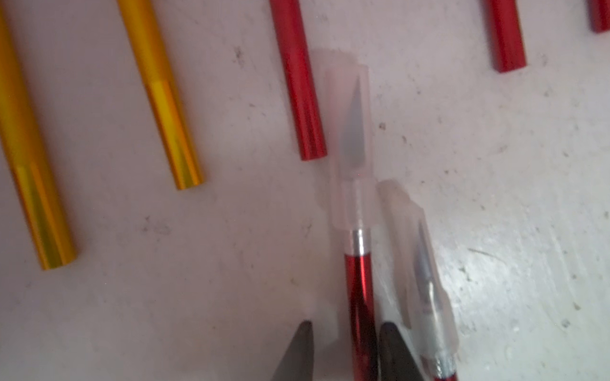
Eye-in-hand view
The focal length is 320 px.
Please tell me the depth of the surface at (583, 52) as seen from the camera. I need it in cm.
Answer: 8.0 cm
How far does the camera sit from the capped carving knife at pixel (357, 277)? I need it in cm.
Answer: 9.3 cm
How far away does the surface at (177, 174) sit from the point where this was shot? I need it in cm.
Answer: 9.0 cm
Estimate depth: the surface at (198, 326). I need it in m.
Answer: 0.103 m
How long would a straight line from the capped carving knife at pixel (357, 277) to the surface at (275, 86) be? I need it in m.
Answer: 0.056 m
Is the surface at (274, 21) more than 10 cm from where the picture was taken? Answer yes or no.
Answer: No
